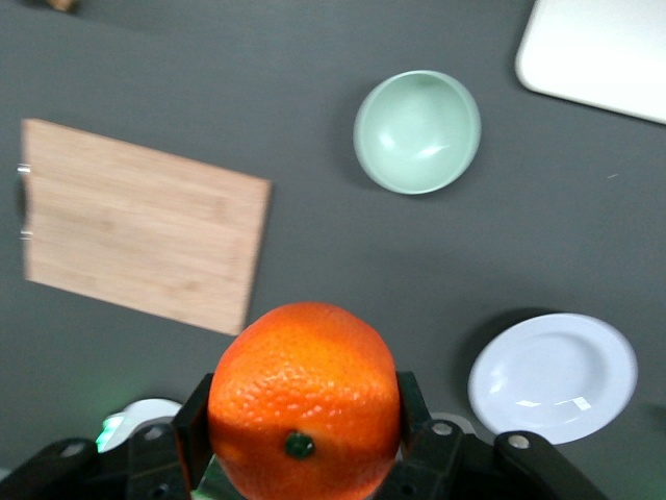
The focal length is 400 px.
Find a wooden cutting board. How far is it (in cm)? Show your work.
Position in the image: (139, 228)
Opposite edges: (27, 198), (256, 259)
Size in the image = sqrt((256 - 27)^2 + (259 - 198)^2) = 237 px
Physical size ≈ 33.4 cm
Distance from the camera = focal length * physical size / size in the image = 400 * 33.4 / 237 = 56.4 cm
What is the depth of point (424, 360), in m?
0.61
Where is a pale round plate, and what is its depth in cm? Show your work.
Position in the image: (556, 377)
Opposite edges: (475, 363), (633, 390)
Size in the image = sqrt((633 - 475)^2 + (390 - 363)^2) = 160 px
Physical size ≈ 22.8 cm
Distance from the camera = focal length * physical size / size in the image = 400 * 22.8 / 160 = 57.0 cm
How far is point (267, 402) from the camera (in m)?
0.12
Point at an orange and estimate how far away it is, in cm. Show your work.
Position in the image: (304, 403)
Opposite edges: (209, 401), (399, 401)
Size in the image = 399 - 209 = 190 px
Physical size ≈ 6.2 cm
Distance from the camera = focal length * physical size / size in the image = 400 * 6.2 / 190 = 13.1 cm
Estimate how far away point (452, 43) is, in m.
0.47
